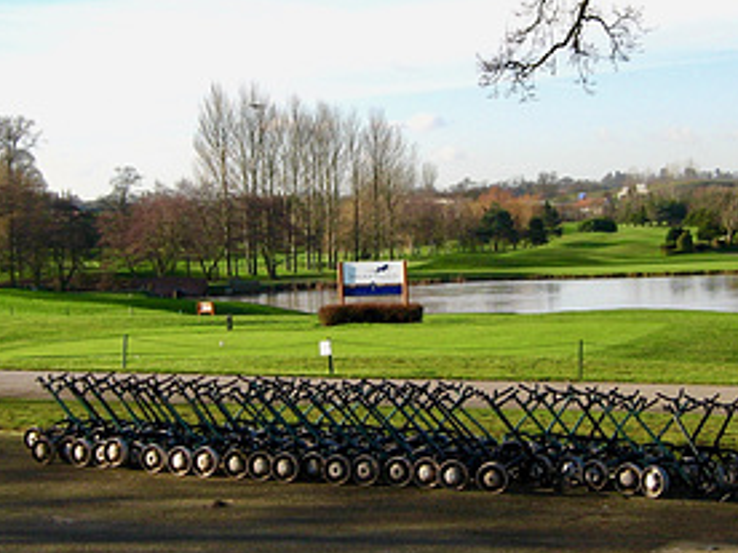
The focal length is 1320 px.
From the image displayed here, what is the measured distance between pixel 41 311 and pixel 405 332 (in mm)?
26141

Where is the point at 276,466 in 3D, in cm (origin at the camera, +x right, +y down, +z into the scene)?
(-107, 221, 1550)

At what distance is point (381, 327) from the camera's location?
144ft

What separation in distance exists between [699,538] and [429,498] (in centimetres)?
330

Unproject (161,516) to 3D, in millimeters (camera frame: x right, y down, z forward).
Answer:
(-2088, 2429, 13481)

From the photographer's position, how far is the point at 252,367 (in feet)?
105

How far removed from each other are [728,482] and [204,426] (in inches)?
257

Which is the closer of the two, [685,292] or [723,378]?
[723,378]

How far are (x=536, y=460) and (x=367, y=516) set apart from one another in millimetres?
2263

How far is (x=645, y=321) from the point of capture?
131ft

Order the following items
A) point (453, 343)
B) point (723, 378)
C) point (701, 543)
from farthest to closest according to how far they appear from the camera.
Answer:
point (453, 343) > point (723, 378) > point (701, 543)

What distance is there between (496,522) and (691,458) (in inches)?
92.1

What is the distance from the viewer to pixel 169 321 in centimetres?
5346

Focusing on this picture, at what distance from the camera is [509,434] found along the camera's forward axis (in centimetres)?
1503

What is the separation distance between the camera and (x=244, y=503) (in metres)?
14.1

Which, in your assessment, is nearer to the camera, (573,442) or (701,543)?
(701,543)

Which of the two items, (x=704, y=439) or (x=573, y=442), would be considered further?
(x=704, y=439)

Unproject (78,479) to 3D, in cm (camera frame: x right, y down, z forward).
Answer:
(-348, 244, 1603)

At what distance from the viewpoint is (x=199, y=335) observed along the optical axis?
4422 cm

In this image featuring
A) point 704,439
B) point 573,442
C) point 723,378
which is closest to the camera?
point 573,442

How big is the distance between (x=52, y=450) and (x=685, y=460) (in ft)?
27.3

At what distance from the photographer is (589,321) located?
136 feet

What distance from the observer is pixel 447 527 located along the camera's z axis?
12439 millimetres
